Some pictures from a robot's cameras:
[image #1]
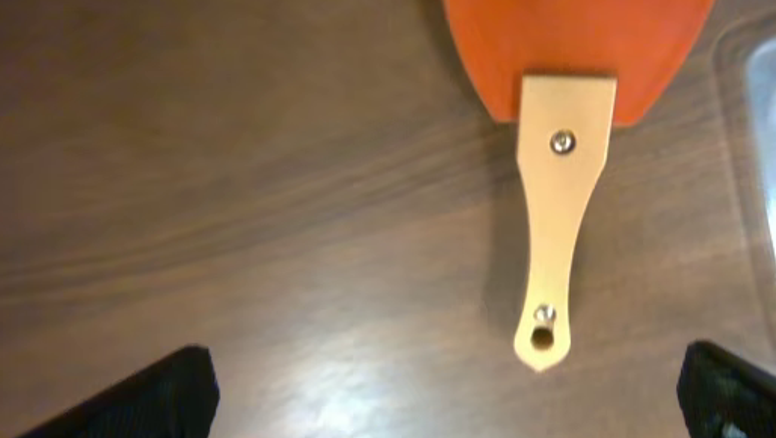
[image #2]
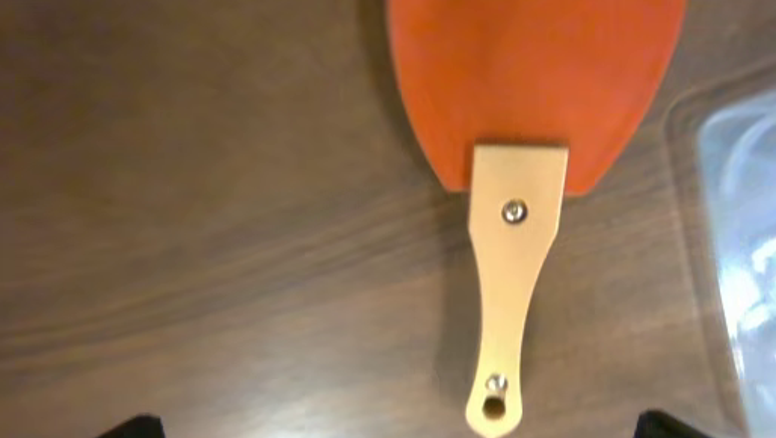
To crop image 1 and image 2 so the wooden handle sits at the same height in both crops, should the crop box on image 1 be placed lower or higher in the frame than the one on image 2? Higher
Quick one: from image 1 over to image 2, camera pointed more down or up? Up
